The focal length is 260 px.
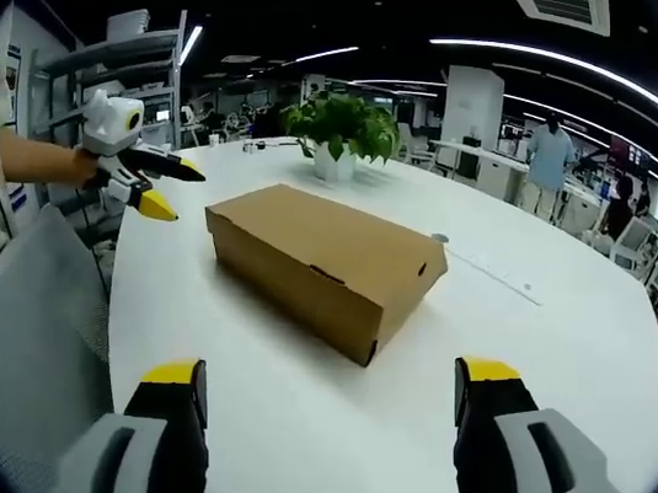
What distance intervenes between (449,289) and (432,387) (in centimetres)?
18.0

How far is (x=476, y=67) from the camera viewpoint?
152.16 inches

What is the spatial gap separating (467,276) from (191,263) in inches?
18.16

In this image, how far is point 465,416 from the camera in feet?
0.214

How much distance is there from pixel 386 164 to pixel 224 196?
75.2 cm

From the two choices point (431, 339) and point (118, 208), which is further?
point (118, 208)

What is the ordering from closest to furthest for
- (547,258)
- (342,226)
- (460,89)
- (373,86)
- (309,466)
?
(309,466), (342,226), (547,258), (460,89), (373,86)

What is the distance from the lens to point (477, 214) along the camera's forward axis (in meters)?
0.665

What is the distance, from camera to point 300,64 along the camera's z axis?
5535 millimetres

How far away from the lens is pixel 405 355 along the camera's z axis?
0.844 feet

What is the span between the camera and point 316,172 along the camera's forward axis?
2.786 feet

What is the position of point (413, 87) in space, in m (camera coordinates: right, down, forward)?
(2.072, -3.895, 5.263)

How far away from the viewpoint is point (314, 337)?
0.277m

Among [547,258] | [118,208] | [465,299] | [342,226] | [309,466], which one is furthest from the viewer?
[118,208]

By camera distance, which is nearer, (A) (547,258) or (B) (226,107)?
(A) (547,258)

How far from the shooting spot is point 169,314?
0.920 feet

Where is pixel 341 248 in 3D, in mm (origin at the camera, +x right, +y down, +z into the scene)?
(13, 2, 268)

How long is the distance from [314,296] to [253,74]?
7204 millimetres

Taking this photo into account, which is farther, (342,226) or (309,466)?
(342,226)

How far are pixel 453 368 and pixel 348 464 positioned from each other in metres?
0.153

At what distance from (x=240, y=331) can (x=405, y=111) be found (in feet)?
21.374

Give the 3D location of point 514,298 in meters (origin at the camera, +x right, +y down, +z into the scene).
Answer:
(0.307, 0.085, 0.344)

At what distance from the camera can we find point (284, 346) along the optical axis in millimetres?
263
